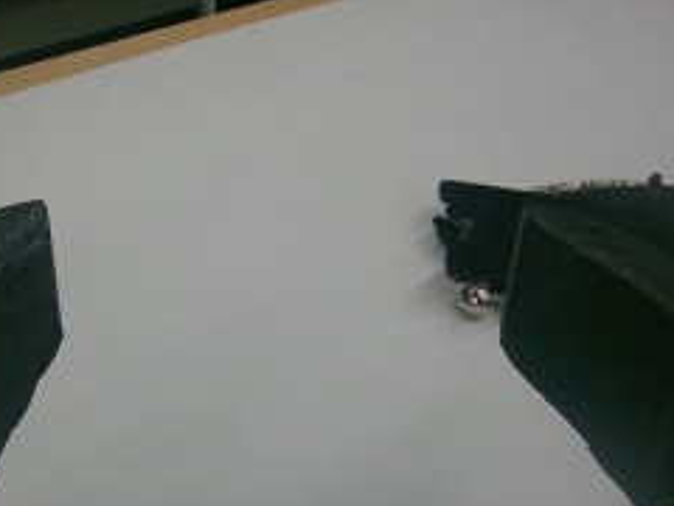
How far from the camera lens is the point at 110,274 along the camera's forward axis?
0.26 metres

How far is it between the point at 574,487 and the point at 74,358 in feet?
0.57

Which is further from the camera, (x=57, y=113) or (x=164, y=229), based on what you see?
(x=57, y=113)

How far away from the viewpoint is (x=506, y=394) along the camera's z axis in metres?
0.22

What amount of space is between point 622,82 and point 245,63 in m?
0.27

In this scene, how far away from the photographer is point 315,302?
252 millimetres

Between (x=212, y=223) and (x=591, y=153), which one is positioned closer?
(x=212, y=223)

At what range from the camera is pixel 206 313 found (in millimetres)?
243

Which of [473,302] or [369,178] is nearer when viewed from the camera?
[473,302]

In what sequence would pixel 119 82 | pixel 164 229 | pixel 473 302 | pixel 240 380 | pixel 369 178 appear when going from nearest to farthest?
1. pixel 240 380
2. pixel 473 302
3. pixel 164 229
4. pixel 369 178
5. pixel 119 82

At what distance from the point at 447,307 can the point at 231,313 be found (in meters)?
0.09

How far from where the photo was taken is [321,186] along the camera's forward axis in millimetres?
324

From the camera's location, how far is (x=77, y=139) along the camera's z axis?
0.37 m

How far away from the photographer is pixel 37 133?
14.59 inches

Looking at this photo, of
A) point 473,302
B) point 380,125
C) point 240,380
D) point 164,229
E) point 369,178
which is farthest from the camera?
point 380,125

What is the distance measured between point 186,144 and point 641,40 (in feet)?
1.24

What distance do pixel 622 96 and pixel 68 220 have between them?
1.159 ft

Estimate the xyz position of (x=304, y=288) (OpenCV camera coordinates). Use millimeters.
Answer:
(-14, 15, 259)

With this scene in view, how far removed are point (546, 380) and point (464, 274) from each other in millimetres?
173

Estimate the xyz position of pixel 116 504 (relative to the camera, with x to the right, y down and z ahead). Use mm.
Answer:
(-66, 76, 174)

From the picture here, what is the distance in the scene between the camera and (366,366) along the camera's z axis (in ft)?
0.74

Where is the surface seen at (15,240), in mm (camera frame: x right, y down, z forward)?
(-47, -2, 83)

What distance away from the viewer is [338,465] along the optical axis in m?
0.19
